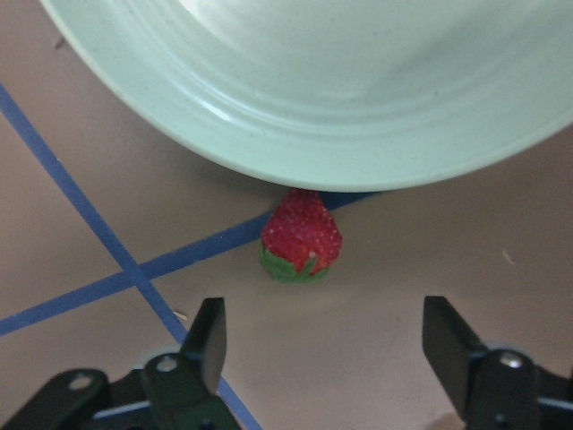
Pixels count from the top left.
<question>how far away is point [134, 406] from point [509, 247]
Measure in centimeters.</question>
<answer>Around 14.1 centimeters.</answer>
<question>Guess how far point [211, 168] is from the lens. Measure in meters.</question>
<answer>Around 0.174 meters.</answer>
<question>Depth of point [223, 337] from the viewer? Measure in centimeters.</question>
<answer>Around 14.3 centimeters.</answer>
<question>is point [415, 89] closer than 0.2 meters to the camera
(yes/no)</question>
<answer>Yes.</answer>
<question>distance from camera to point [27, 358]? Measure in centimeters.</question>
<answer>Around 26.3 centimeters.</answer>
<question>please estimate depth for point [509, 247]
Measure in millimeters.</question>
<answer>Around 163 millimeters.</answer>
